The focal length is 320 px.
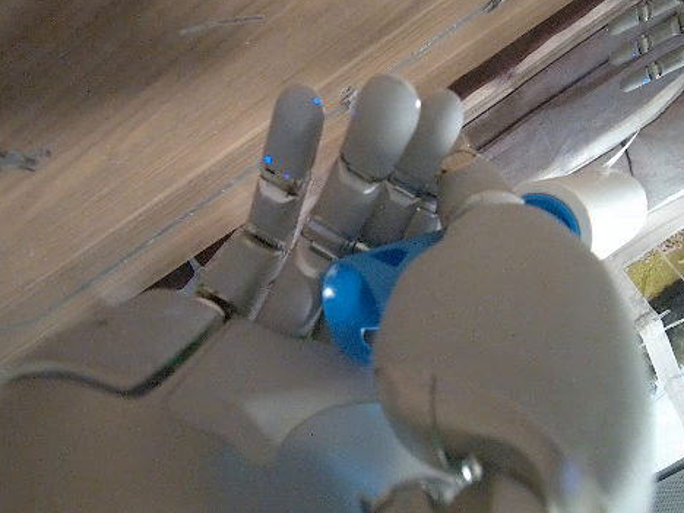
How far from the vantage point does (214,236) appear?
0.575m

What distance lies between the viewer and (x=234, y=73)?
0.602 feet

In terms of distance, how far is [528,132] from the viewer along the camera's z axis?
53.3cm

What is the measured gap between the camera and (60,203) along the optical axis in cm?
20.5

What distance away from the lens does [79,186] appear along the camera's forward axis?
19.9 cm

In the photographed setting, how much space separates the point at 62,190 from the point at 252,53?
4.95 inches

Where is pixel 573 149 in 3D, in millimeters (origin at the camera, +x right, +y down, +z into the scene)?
(392, -166, 522)

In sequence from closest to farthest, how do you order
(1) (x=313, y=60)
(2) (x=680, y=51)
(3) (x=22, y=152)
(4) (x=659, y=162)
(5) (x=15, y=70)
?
(5) (x=15, y=70) < (3) (x=22, y=152) < (1) (x=313, y=60) < (2) (x=680, y=51) < (4) (x=659, y=162)

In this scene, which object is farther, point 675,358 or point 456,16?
point 675,358

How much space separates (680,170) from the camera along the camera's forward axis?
507mm

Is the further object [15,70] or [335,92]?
[335,92]

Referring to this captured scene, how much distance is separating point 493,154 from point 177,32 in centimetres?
53.3

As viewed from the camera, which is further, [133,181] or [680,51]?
[680,51]

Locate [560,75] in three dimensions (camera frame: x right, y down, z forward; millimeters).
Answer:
(370, -282, 526)

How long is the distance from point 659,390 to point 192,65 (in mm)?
858

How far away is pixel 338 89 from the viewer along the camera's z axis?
11.40 inches

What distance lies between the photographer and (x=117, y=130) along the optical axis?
172 mm

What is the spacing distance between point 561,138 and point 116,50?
611 millimetres

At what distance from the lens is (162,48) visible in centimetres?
14.1

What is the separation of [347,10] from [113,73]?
0.123 m

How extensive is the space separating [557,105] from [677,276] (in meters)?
0.365

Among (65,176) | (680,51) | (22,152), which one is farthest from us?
(680,51)

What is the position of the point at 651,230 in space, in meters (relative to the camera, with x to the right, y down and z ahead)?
(0.571, -0.045, 0.554)
